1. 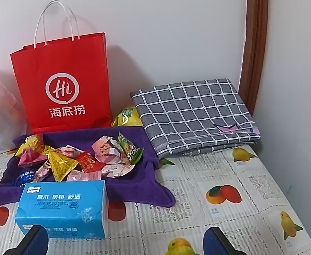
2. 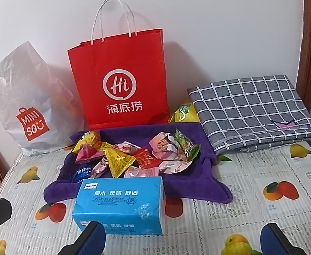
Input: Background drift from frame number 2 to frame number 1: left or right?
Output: left
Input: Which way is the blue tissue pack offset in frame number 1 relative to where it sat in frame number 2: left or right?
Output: left
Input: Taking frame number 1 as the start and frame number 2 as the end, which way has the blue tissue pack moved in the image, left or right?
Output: right
